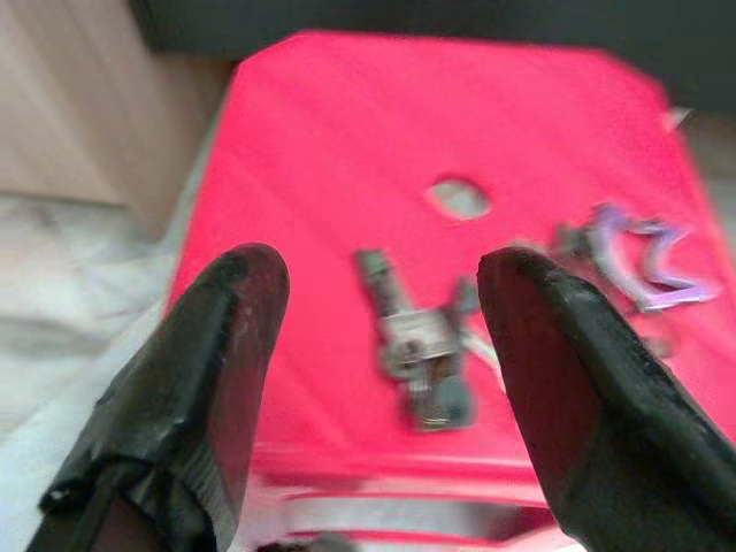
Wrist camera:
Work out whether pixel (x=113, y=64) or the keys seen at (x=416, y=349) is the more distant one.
Pixel (x=113, y=64), I'd say.
